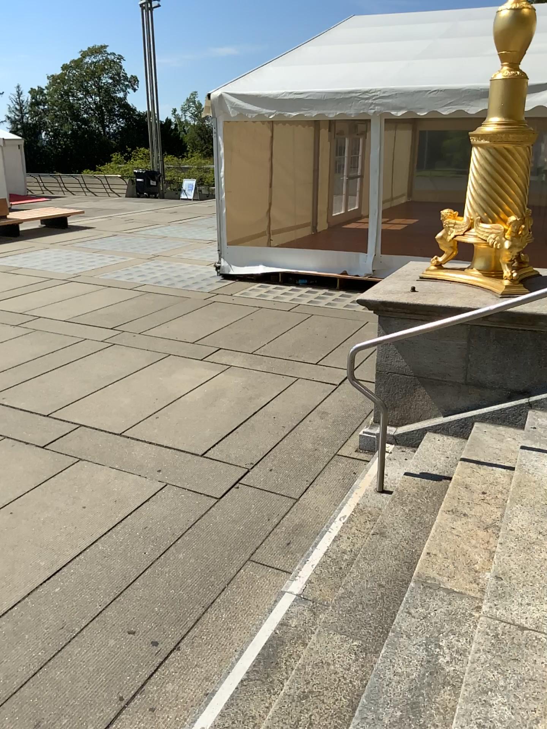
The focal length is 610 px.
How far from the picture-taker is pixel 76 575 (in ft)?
10.2

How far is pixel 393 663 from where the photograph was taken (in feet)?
6.79

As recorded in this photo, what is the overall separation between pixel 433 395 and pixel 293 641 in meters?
2.08

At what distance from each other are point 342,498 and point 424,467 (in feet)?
1.77

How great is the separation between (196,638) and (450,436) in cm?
211

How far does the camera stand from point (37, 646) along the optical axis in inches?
106

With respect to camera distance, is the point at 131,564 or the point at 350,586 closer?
the point at 350,586

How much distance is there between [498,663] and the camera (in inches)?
75.8

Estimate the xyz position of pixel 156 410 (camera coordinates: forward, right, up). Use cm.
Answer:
(491, -94, -43)

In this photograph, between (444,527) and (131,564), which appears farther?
(131,564)

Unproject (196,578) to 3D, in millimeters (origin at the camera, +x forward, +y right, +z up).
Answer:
(3102, -388, -1136)

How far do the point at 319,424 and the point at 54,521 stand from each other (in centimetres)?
208

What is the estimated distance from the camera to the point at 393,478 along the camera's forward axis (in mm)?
3721

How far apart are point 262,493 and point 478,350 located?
1.65 meters

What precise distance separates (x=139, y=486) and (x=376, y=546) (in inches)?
67.2

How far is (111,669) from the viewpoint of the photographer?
8.41 ft

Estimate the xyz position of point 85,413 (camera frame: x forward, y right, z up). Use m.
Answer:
(4.87, -1.50, -0.45)

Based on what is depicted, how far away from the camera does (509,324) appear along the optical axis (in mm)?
3732

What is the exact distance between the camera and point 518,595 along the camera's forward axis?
2.17m

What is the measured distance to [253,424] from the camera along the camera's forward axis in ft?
15.5
